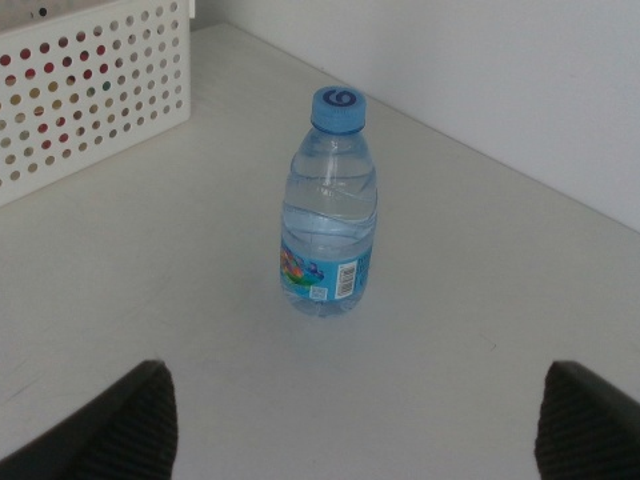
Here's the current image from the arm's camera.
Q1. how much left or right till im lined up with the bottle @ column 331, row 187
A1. Best guess: 0.005 m to the left.

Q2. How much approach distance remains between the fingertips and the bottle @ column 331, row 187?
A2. 0.253 m or so.

